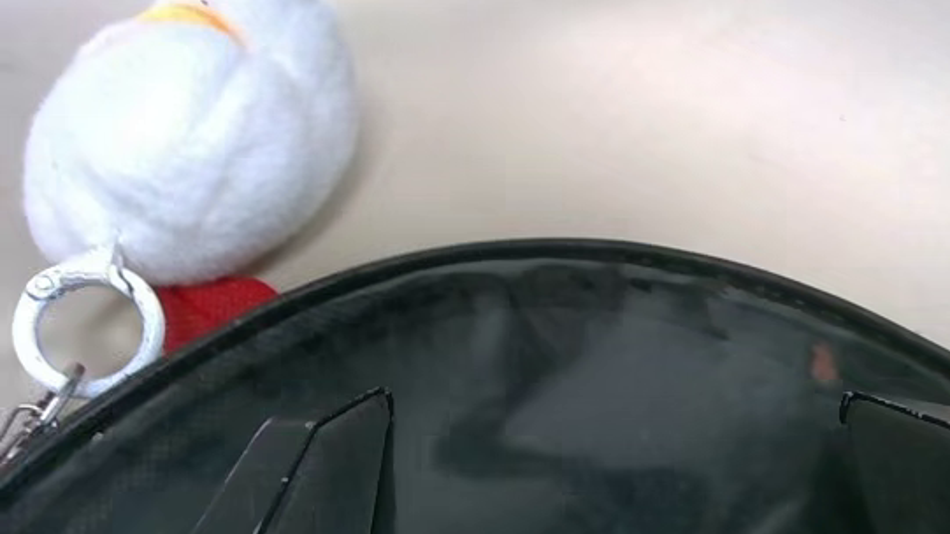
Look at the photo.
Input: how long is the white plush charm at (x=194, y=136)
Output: approximately 70 millimeters
